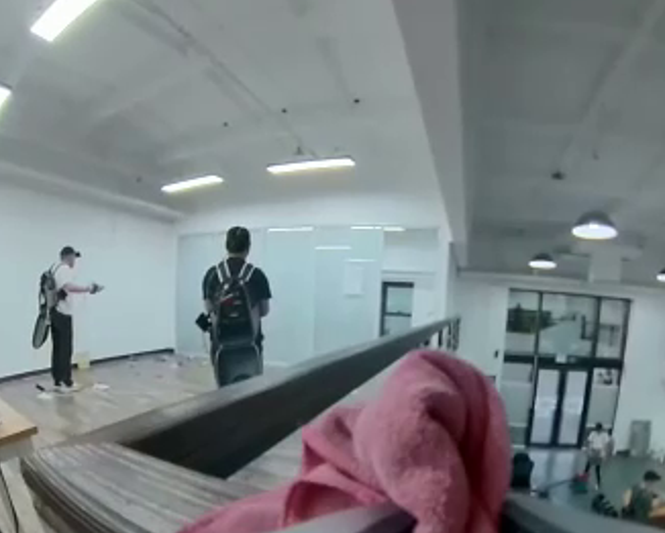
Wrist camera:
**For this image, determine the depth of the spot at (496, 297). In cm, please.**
653.2 cm from the camera.

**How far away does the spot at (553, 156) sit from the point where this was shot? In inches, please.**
Maybe 143.9 in.

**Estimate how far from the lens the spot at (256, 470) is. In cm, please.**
Approximately 178.9 cm.

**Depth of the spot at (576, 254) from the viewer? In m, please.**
About 4.761 m.

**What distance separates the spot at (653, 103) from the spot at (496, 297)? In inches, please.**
About 208.1 in, straight-line.

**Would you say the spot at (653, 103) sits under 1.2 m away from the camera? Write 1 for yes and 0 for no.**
0

